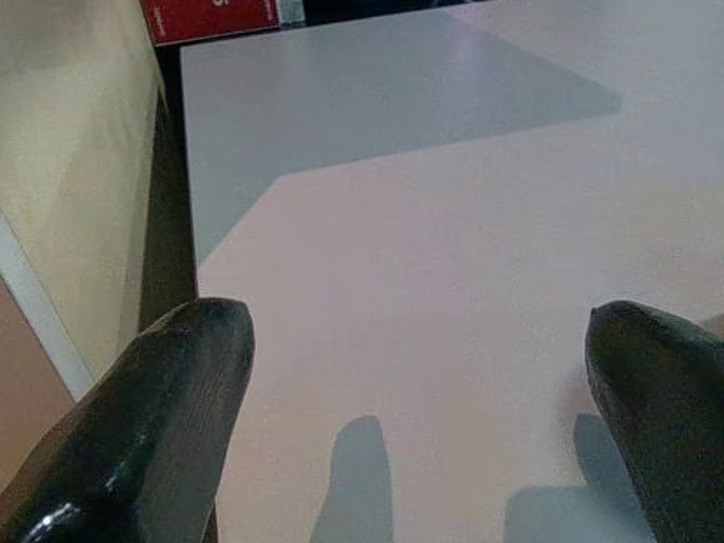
(1) what depth is the spot at 469,505 at
(a) 3.3 in
(b) 13.8 in
(c) 6.8 in
(d) 28.4 in
Solution: (c)
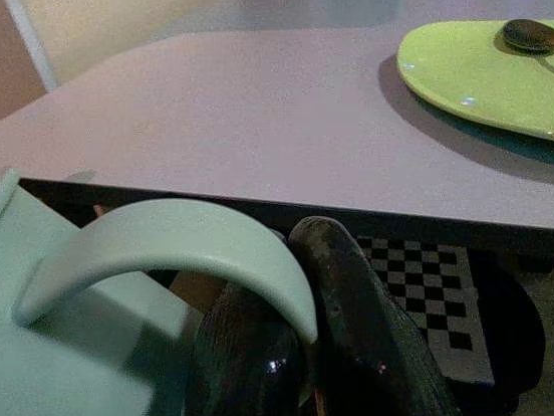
(2) what depth is the spot at 525,54 at
(a) 5.4 in
(b) 12.0 in
Solution: (b)
